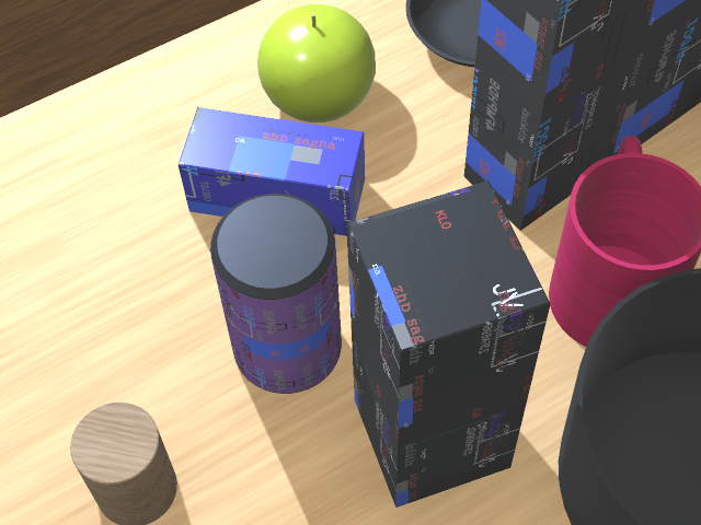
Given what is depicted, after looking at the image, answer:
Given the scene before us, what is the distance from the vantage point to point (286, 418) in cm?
71.4

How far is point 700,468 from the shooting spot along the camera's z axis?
68.7 centimetres

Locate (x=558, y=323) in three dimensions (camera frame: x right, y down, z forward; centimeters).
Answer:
(12.9, 3.8, 74.3)

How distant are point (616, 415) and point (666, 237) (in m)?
0.114

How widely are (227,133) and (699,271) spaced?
301 millimetres

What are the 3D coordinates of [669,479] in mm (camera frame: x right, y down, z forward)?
(183, 124, 684)

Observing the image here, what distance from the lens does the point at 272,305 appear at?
0.626 metres

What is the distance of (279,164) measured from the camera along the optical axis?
0.745 meters

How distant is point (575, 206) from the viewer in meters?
0.695

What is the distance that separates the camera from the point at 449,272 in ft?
1.763

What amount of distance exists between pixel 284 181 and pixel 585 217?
0.607 ft

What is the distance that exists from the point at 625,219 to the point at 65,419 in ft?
1.181

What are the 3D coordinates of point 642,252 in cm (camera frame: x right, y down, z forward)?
(18.5, -0.7, 75.9)

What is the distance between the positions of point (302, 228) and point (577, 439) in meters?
0.180

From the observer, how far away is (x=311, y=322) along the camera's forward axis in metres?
0.654

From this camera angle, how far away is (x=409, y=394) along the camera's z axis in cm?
55.8

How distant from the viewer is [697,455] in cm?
69.1
